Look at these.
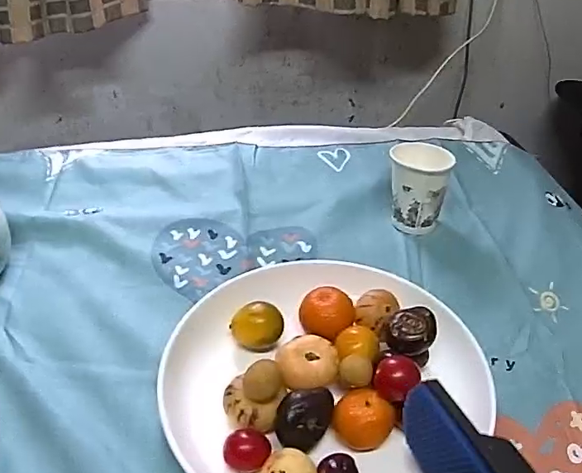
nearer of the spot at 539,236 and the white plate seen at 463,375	The white plate seen at 463,375.
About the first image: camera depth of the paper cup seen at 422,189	51.5 centimetres.
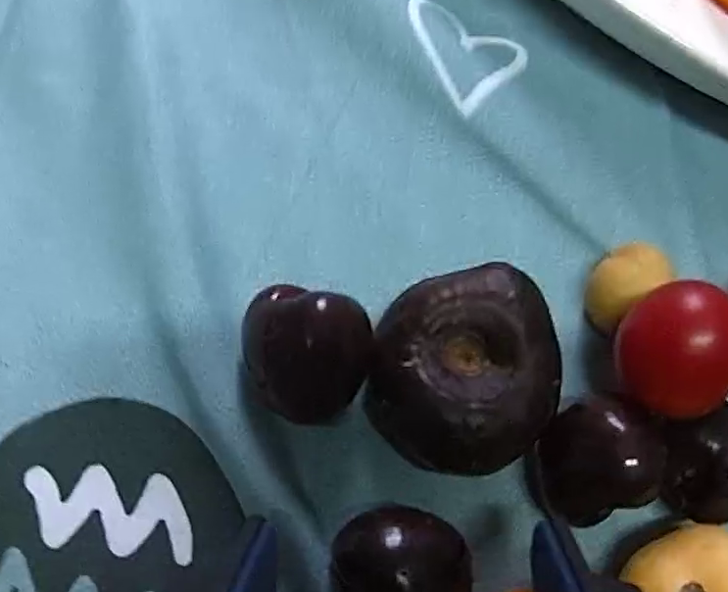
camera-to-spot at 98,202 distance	14.9 centimetres.
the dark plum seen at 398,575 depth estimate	11.0 centimetres.
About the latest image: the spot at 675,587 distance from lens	10.8 centimetres.
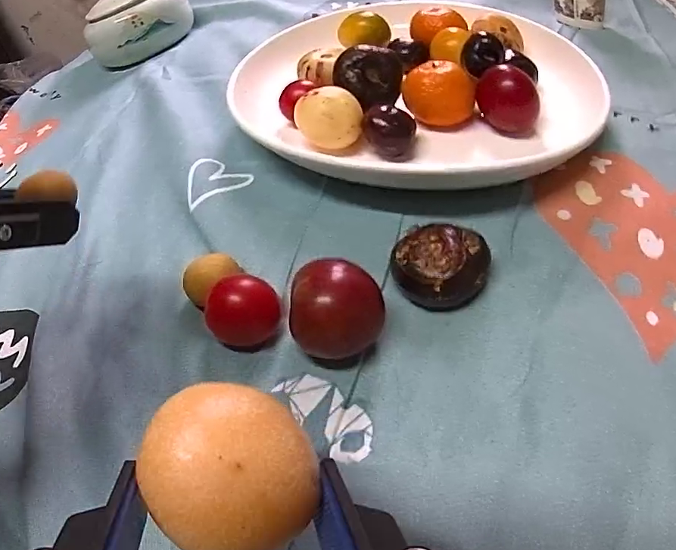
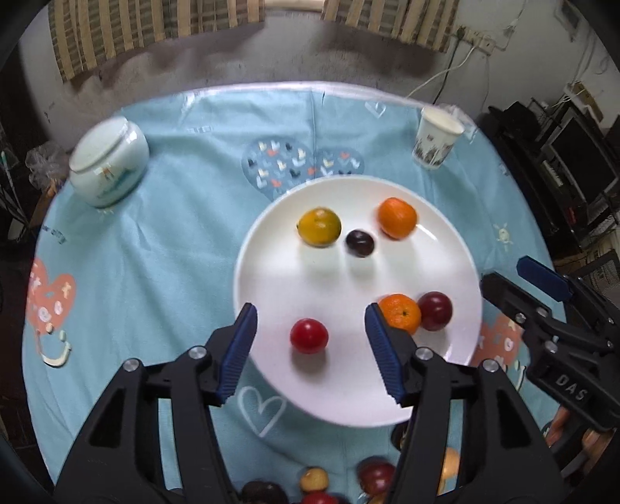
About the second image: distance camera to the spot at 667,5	20.0 centimetres.
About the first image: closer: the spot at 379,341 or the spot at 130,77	The spot at 379,341.
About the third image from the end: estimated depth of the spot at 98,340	13.7 centimetres.
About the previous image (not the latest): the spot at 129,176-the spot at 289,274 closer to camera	The spot at 289,274.
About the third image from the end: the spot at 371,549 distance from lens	11.3 centimetres.
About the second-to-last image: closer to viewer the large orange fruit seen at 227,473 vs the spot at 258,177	The large orange fruit seen at 227,473.
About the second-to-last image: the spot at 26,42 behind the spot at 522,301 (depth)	105.9 centimetres.
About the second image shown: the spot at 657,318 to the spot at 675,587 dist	6.0 centimetres.
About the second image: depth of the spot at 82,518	12.1 centimetres.
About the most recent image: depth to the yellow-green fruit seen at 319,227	22.2 centimetres.
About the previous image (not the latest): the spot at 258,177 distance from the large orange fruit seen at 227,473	21.6 centimetres.
